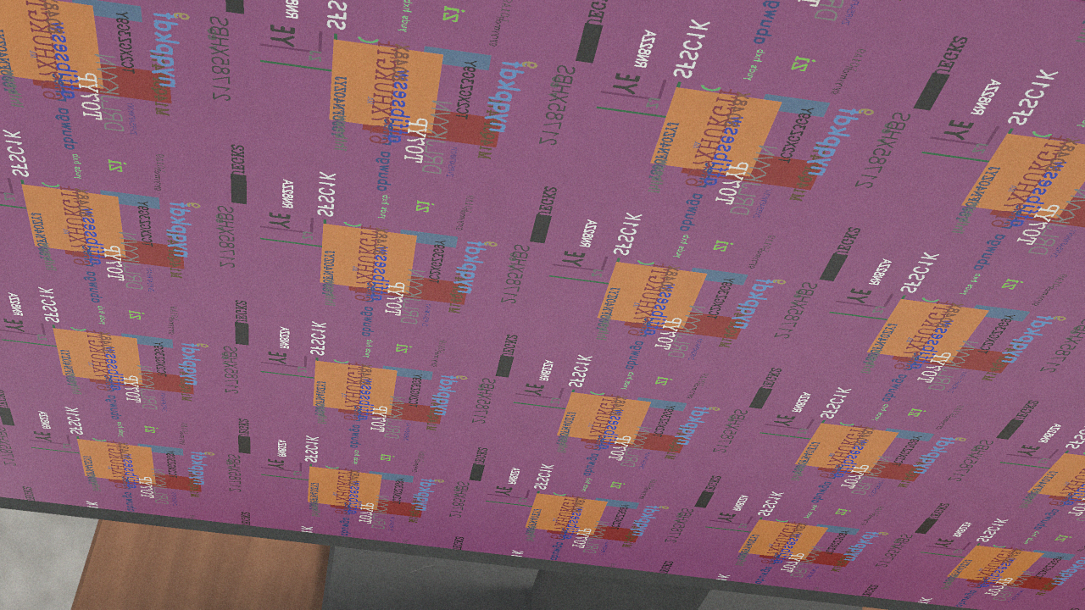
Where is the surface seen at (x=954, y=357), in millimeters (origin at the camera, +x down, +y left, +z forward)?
(14, -105, 445)

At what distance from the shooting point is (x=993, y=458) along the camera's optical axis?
494 millimetres

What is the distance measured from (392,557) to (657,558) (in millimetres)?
160

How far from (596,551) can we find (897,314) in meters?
0.179

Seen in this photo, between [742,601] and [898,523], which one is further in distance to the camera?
[742,601]

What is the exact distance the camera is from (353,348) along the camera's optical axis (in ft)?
1.516

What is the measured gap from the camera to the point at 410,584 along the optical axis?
696 mm

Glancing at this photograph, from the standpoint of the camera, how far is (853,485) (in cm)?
51.6

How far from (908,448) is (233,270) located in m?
0.196

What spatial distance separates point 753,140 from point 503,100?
5.4 cm

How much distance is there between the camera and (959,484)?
0.510 m

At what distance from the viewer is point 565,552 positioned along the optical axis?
576mm

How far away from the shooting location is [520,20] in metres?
0.340

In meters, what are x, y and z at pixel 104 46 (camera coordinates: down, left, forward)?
(-0.053, 0.089, 0.356)

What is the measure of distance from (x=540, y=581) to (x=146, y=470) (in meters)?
0.190

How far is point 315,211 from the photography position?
0.405m

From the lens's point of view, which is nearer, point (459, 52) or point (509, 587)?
point (459, 52)

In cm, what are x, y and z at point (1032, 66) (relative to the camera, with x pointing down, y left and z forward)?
(-4.7, -9.6, 34.2)

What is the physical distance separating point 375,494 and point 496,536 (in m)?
0.047

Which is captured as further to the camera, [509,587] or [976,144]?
[509,587]

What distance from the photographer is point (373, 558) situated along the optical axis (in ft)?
2.293

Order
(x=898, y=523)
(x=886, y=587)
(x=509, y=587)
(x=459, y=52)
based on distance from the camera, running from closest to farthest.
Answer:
(x=459, y=52)
(x=898, y=523)
(x=886, y=587)
(x=509, y=587)

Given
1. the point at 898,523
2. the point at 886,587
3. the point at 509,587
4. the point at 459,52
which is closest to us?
the point at 459,52
